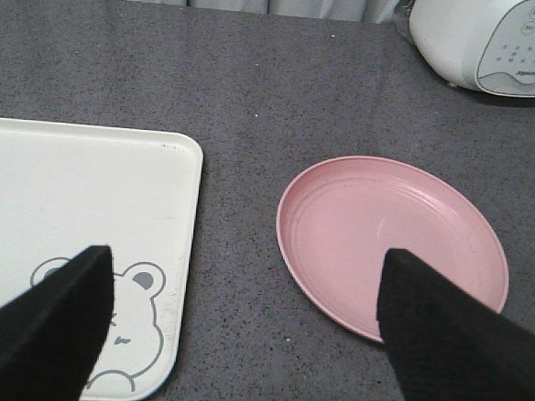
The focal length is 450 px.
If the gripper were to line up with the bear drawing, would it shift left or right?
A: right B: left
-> B
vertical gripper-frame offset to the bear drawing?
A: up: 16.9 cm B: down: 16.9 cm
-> B
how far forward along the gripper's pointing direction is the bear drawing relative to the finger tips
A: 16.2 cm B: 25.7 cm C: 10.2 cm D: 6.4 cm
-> A
